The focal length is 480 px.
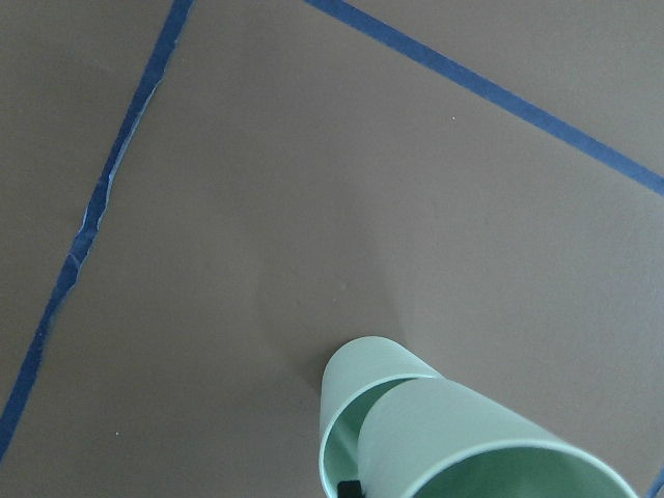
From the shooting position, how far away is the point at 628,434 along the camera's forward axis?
1.036ft

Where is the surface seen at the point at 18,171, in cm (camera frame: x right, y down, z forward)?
(-16.2, -4.1, 24.8)

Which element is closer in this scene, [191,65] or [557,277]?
[191,65]

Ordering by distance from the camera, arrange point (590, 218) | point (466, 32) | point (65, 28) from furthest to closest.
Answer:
point (590, 218) > point (466, 32) > point (65, 28)

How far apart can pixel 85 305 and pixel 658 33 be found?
360 millimetres

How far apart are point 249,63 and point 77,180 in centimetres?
10.9

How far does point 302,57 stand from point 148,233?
125 millimetres

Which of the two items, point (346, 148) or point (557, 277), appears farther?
point (557, 277)

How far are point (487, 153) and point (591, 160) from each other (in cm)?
6.5

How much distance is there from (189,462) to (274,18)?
253 millimetres

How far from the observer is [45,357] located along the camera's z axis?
264 mm

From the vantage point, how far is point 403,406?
167 millimetres

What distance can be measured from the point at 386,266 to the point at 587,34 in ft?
0.57

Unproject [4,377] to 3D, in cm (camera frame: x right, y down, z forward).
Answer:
(-17.9, 6.9, 26.3)

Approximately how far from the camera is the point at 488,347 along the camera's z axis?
0.29m

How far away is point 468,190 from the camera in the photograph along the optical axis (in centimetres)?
27.8

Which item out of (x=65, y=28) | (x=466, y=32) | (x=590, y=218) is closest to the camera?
(x=65, y=28)

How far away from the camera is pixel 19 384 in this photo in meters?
0.26

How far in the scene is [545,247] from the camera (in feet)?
0.95

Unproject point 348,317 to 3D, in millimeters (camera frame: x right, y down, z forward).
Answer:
(9, 39, 281)

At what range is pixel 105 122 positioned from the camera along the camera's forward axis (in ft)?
0.82

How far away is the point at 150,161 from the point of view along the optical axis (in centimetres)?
25.5

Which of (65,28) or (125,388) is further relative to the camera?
(125,388)
